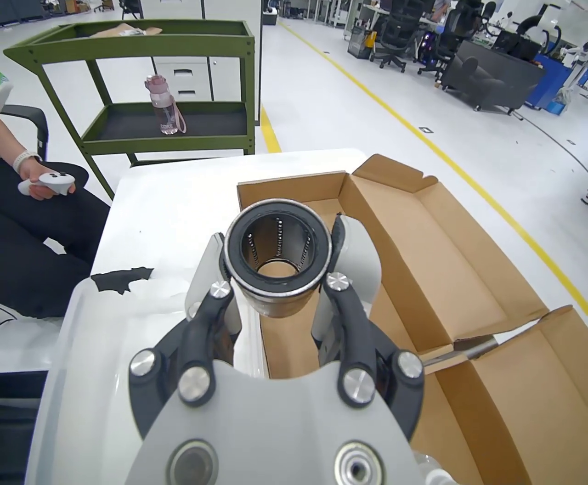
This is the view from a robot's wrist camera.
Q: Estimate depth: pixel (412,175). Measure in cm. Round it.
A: About 45cm from the camera.
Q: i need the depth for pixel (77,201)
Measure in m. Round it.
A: Roughly 0.53m from the viewpoint.
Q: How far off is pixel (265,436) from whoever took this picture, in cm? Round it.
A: The depth is 5cm.
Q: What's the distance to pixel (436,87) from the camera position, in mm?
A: Around 2737mm.
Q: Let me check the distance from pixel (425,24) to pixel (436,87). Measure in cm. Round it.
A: Estimated: 127cm.
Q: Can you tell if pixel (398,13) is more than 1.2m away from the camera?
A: Yes
